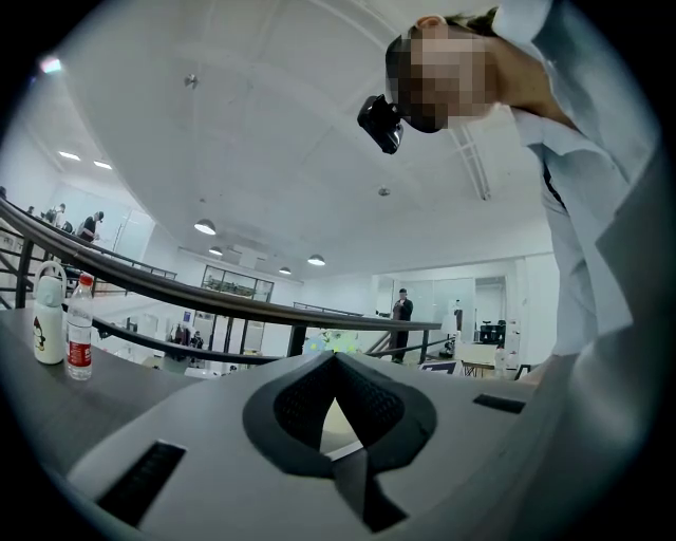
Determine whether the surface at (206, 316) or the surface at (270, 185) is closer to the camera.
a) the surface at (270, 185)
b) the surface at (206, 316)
a) the surface at (270, 185)
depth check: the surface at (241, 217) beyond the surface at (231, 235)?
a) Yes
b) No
b) No
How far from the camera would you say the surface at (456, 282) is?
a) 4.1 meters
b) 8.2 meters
a) 4.1 meters
